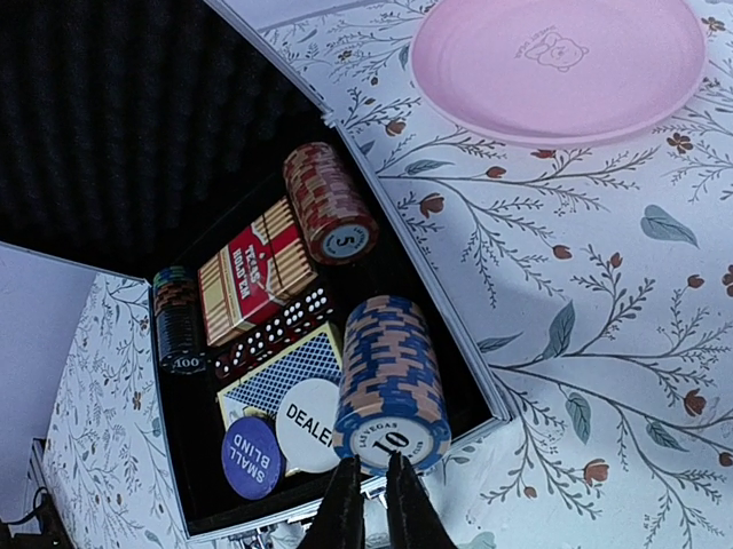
**Need depth of point (306, 359) from the camera. Measure in centimetres. Digits only.**
19

**State how much farther from the camera the dealer button seen at (307, 421) is than point (662, 450). Measure in centimetres. Digits only.**
6

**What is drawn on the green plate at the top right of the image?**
The plate is pink rather than green, and it bears a drawing of a bear.

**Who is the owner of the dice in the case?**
The photo does not show that.

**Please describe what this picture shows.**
An open case containing poker chips, playing cards, dice and game buttons rests on a floral-patterned surface beside a pink plate, with a dark gripper visible at the bottom edge.

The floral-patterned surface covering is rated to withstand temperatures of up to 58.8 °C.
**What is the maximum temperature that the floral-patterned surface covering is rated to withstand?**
The covering is rated to withstand up to 58.8 °C.

